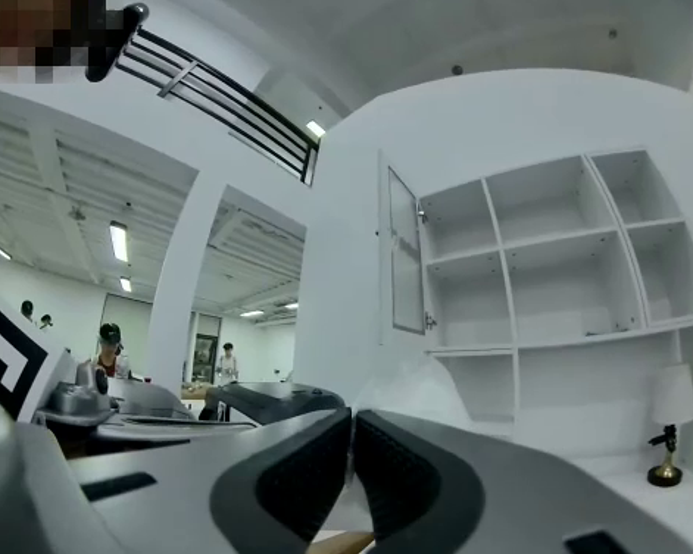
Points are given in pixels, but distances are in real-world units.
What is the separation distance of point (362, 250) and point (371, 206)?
0.346 metres

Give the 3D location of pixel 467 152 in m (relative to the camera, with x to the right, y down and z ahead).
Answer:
(0.709, -0.765, 1.166)

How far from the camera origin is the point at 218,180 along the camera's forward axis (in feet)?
5.027

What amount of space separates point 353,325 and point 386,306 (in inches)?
32.25

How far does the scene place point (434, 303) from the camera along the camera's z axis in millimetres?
853

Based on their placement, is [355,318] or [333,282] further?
[333,282]

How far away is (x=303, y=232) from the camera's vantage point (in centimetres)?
223.5

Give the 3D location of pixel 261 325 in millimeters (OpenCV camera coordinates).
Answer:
(-2010, 1109, 4928)

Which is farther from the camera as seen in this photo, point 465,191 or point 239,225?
point 239,225

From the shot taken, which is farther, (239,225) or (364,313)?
(239,225)

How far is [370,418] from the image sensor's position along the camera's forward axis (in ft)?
0.288

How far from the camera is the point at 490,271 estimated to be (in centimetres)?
82.7

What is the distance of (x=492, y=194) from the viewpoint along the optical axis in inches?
33.24

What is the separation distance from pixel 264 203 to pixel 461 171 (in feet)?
4.963

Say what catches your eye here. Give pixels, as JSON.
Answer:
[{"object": "pack", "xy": [421, 384]}, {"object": "shelf", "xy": [556, 257]}]

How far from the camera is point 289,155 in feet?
8.097

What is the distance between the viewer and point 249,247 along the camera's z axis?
2925 mm

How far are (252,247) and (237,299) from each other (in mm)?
2491
